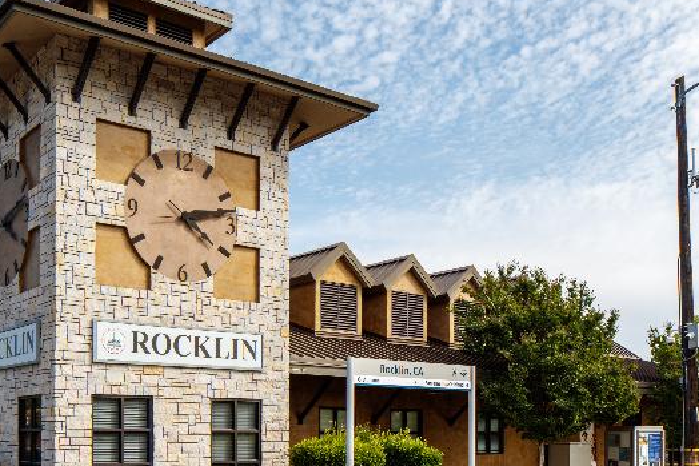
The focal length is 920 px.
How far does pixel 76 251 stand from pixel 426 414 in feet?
41.4

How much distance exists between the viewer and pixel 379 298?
86.0 ft

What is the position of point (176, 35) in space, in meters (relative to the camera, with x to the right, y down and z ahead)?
(-3.86, -4.40, 20.53)

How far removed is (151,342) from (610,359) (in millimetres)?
12756

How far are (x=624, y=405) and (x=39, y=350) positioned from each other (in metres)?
15.4

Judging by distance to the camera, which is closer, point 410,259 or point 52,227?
point 52,227

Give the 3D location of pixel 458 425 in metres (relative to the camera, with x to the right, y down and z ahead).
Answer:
(3.08, 5.48, 26.46)

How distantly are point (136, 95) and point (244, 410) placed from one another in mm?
6780

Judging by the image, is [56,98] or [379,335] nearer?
[56,98]

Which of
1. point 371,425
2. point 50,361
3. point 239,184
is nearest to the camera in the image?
point 50,361

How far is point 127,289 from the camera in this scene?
692 inches

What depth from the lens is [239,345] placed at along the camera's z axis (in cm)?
1891

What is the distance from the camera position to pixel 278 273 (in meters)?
20.1

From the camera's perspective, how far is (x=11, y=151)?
19.1 m

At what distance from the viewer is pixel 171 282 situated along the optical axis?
18239 mm

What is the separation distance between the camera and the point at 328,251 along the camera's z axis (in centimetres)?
2506

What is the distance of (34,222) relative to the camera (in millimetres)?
17710

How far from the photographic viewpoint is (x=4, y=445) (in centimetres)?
1830

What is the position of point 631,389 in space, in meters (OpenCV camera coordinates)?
(7.37, 4.12, 24.83)

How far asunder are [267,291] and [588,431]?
48.9 feet

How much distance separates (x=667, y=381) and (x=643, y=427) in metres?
5.11

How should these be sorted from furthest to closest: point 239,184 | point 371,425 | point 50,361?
1. point 371,425
2. point 239,184
3. point 50,361

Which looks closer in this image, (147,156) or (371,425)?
(147,156)
